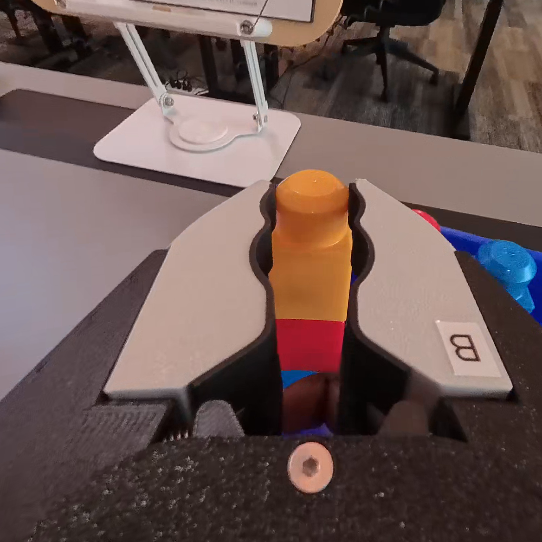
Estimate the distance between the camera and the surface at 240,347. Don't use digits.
seventy-four millimetres
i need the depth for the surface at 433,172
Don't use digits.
four hundred ten millimetres
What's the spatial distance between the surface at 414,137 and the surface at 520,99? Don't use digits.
one thousand nine hundred forty-five millimetres
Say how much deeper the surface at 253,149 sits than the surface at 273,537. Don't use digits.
three hundred ninety-eight millimetres
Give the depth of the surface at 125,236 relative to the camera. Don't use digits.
three hundred seventy-seven millimetres
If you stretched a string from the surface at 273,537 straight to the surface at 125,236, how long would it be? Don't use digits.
three hundred sixty-one millimetres
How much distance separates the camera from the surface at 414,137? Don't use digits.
four hundred fifty-six millimetres
